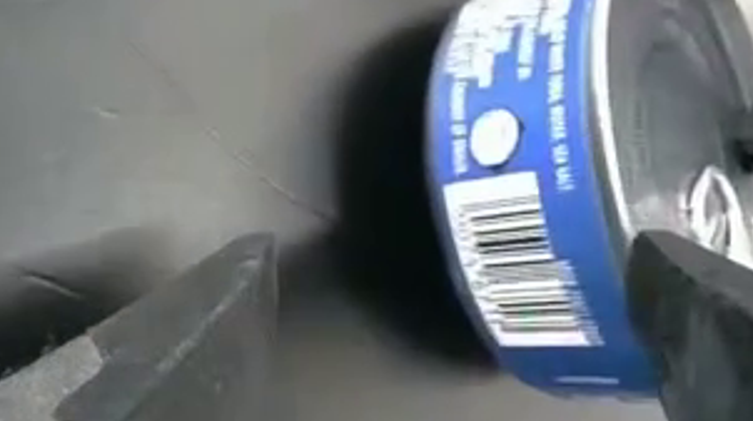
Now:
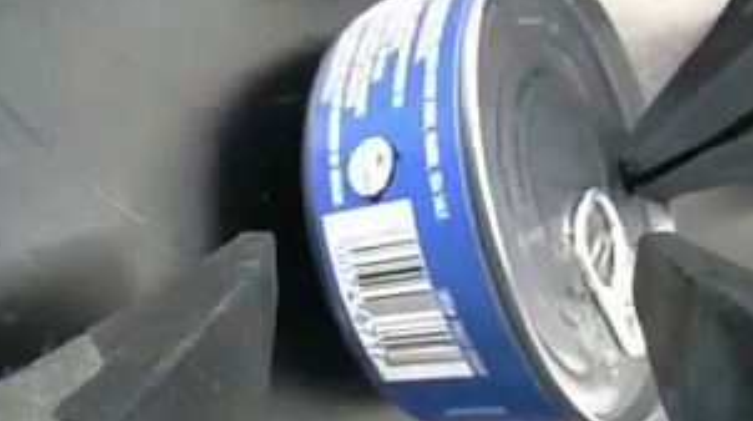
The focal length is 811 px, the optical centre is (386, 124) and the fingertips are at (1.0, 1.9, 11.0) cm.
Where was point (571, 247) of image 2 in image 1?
[688, 222]
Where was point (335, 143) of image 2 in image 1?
[459, 113]
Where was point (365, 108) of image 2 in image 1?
[490, 79]
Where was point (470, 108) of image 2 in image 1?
[597, 82]
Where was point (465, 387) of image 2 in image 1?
[579, 356]
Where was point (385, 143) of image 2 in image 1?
[510, 114]
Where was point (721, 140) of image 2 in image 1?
out of view
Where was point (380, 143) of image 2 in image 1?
[504, 114]
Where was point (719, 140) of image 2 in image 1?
out of view
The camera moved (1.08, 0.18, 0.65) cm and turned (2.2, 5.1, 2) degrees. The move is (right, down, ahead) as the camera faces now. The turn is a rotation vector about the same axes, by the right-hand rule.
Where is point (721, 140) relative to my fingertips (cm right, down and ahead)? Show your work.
In image 1: out of view, so can't triangulate
Depth by eye ≈ 17.7 cm
Right of the camera = (x - centre x) * depth / focal length = (721 - 386) * 17.7 / 811 = 7.3 cm
Down from the camera = (y - centre y) * depth / focal length = (140 - 124) * 17.7 / 811 = 0.3 cm
From the fingertips = (right, down, depth) - fingertips = (7.3, 0.3, 17.7) - (1.0, 1.9, 11.0) = (6.3, -1.6, 6.7) cm
Between the fingers? no
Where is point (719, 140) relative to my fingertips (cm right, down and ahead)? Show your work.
In image 1: out of view, so can't triangulate
Depth by eye ≈ 17.8 cm
Right of the camera = (x - centre x) * depth / focal length = (719 - 386) * 17.8 / 811 = 7.3 cm
Down from the camera = (y - centre y) * depth / focal length = (140 - 124) * 17.8 / 811 = 0.4 cm
From the fingertips = (right, down, depth) - fingertips = (7.3, 0.4, 17.8) - (1.0, 1.9, 11.0) = (6.3, -1.5, 6.8) cm
Between the fingers? no
